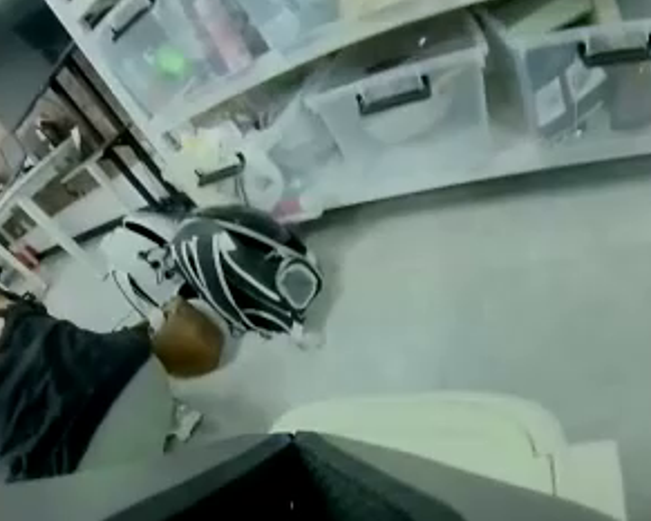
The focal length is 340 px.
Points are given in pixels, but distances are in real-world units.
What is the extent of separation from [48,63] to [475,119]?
62.59 inches

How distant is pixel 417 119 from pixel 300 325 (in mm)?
571

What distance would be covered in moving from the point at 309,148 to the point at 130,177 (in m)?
1.320

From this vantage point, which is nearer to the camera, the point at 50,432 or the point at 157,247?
the point at 50,432

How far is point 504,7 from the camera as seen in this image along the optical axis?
71.5 cm

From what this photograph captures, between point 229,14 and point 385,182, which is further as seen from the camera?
point 385,182

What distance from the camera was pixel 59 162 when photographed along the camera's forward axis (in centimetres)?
163.4

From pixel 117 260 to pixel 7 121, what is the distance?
1364 millimetres

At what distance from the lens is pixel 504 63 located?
0.662m

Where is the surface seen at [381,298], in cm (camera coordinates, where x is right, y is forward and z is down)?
(14.8, 88.3, 10.0)

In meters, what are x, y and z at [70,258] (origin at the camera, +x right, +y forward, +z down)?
(-2.330, 2.608, -0.027)

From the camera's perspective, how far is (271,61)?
28.41 inches

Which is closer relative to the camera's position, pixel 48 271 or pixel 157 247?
pixel 157 247

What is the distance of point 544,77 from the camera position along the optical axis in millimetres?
600

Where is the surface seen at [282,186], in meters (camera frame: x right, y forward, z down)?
(-0.123, 0.972, -0.218)

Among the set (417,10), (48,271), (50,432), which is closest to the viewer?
(50,432)

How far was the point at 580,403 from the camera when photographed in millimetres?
527

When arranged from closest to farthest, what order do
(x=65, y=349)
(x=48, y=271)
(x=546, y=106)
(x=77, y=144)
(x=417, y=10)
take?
(x=65, y=349) → (x=417, y=10) → (x=546, y=106) → (x=77, y=144) → (x=48, y=271)

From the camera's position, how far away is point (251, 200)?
95.3 centimetres

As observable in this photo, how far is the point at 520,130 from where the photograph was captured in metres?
0.766

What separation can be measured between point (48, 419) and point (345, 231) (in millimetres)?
948

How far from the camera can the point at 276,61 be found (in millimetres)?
720

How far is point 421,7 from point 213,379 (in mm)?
1053
